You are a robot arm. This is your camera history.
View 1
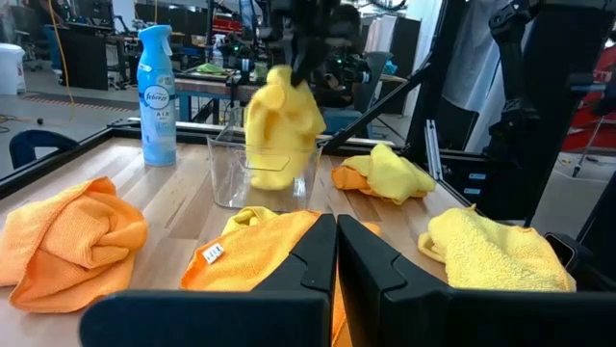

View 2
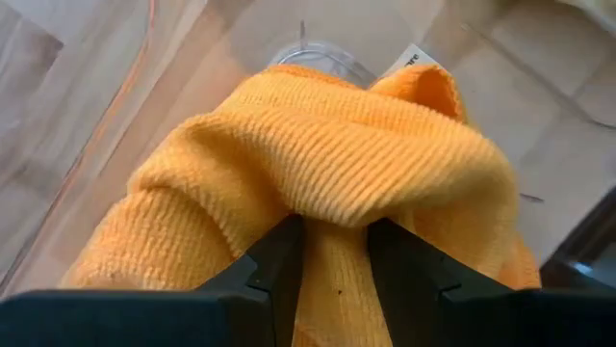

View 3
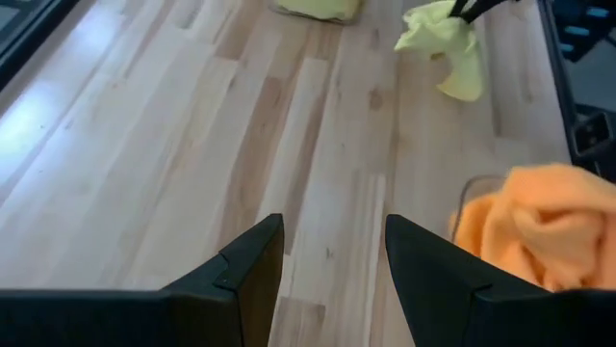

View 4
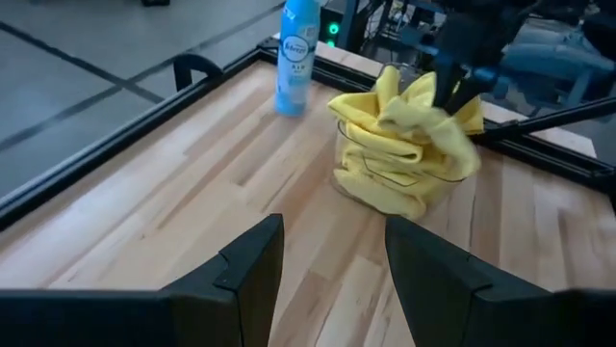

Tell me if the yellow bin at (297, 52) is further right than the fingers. No
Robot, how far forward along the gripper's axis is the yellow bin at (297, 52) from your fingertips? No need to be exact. 42 cm
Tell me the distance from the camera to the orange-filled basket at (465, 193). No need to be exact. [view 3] 36 cm
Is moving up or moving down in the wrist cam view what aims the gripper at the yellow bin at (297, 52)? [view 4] Up
